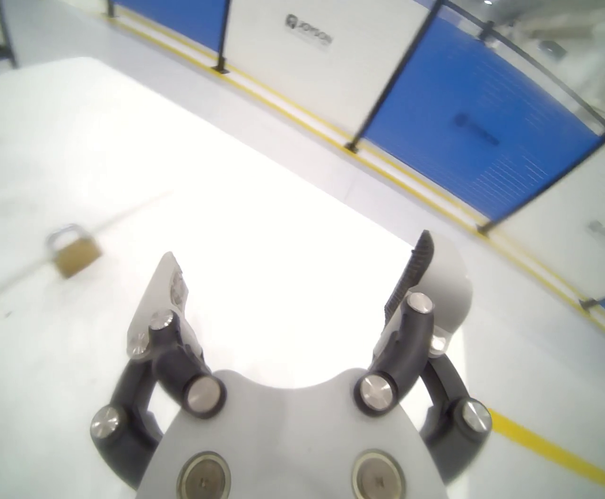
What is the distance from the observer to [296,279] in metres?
0.337

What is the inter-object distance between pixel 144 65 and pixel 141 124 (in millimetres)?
2013

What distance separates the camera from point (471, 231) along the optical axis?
1904 millimetres

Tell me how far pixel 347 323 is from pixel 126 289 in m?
0.279

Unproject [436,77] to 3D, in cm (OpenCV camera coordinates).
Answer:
(94.8, -116.4, 154.2)

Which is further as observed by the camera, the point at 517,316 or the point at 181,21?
the point at 181,21

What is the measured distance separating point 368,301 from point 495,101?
198.6 cm

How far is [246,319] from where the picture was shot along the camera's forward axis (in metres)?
0.278

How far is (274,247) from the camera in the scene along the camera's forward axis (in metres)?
0.357

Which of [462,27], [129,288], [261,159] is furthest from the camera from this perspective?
[462,27]

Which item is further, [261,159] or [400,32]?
[400,32]

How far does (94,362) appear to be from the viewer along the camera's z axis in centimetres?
20.2

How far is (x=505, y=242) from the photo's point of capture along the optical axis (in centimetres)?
199.9

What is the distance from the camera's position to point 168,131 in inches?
16.79

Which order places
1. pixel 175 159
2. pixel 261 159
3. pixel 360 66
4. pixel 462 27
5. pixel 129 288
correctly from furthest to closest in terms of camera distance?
pixel 360 66 → pixel 462 27 → pixel 261 159 → pixel 175 159 → pixel 129 288

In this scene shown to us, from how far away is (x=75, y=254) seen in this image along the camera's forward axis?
9.04 inches

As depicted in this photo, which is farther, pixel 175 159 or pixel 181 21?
pixel 181 21

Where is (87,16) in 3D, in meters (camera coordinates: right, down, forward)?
(-2.138, -2.240, 1.910)

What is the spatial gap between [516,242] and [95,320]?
111.18 inches

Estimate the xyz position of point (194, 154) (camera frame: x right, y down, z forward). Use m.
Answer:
(-0.200, -0.162, 0.415)

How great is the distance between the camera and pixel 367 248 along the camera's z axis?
43.1 cm

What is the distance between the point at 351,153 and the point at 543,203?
161.2 centimetres

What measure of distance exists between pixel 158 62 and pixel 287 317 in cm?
250.7
